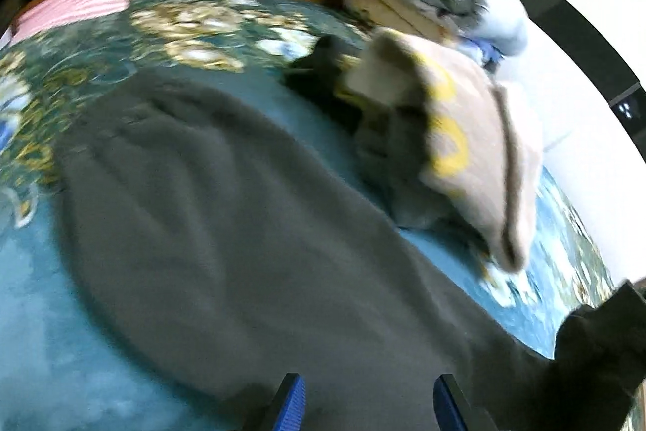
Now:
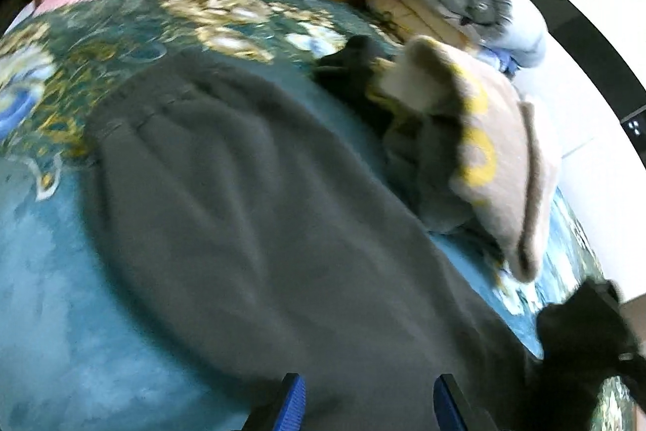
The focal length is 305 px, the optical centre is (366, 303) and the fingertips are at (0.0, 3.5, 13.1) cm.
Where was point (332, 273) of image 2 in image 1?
[295, 276]
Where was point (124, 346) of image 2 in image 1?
[96, 360]
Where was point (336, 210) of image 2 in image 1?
[298, 213]
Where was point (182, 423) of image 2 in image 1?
out of view
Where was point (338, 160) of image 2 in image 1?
[297, 164]
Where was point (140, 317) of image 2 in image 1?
[108, 333]
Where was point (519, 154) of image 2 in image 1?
[493, 139]
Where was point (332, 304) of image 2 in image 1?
[295, 308]
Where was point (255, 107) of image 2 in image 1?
[211, 118]
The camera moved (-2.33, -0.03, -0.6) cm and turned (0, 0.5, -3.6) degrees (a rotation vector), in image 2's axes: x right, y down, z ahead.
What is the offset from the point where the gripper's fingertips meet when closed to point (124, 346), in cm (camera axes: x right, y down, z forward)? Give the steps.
Same point in image 1: (96, 360)
Lens distortion: too large to triangulate
Depth ≈ 11.6 cm
Right of the camera ≈ -12.2 cm
Down from the camera ≈ 2.1 cm
Offset = (right, down, depth) - fingertips = (-12.2, 2.1, 11.6) - (0.0, 3.5, 13.1) = (-12.2, -1.4, -1.5) cm
Would closing now pinch that exact spot? no
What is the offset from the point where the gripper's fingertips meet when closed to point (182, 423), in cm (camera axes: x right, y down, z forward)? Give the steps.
Same point in image 1: out of view, so can't triangulate
Depth ≈ 12.2 cm
Right of the camera ≈ -9.1 cm
Down from the camera ≈ 5.9 cm
Offset = (right, down, depth) - fingertips = (-9.1, 5.9, 12.2) - (0.0, 3.5, 13.1) = (-9.1, 2.4, -0.9) cm
Would closing now pinch that exact spot? no
